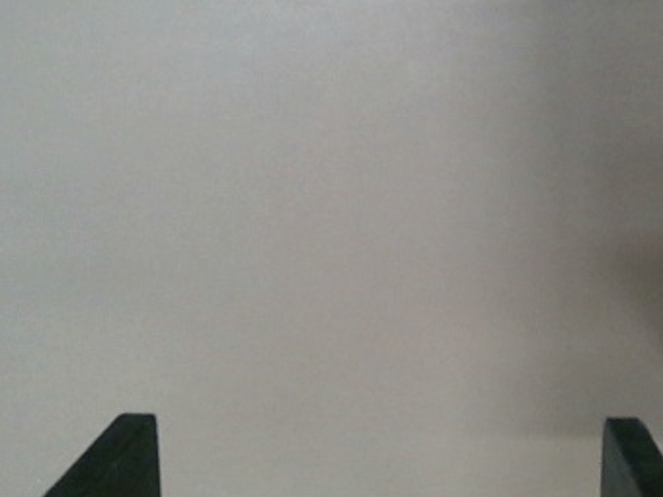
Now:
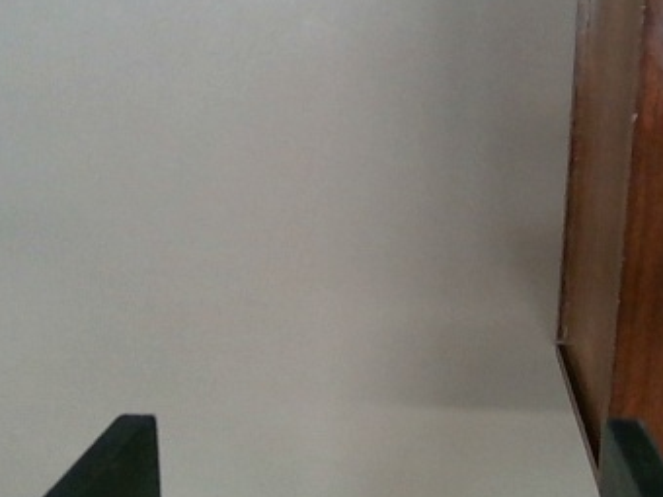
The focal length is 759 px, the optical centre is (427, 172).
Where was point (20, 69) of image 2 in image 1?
[155, 131]
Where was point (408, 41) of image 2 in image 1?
[510, 79]
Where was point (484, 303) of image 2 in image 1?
[601, 331]
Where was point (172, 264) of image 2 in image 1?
[298, 305]
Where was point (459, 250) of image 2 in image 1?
[572, 279]
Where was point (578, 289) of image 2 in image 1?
out of view
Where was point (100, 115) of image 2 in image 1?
[227, 169]
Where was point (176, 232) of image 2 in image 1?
[300, 275]
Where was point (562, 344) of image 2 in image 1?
out of view
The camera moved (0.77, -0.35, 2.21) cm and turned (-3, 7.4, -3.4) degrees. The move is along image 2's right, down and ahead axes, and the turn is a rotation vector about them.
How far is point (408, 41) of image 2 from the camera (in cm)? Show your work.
In image 1: (510, 79)
Lens distortion: small
Without the rotation = (510, 79) rotated by (3, -7.4, 3.4) degrees = (418, 41)
Parallax in x = 418 - 408 = 10 px
Pixels from centre = 418 - 427 = -9 px
Depth = (focal length * move right - pixels from centre * move ahead) / parallax = (759 * 0.77 - (-9) * 2.21) / 10 = (584.43 - (-19.89)) / 10 = 604.32 / 10 = 60.4 cm
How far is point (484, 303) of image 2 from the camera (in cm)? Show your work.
In image 1: (601, 331)
Lens distortion: small
Without the rotation = (601, 331) rotated by (3, -7.4, 3.4) degrees = (491, 294)
Parallax in y = 294 - 303 = -9 px, too small to triangulate
Depth ≈ 65.2 cm
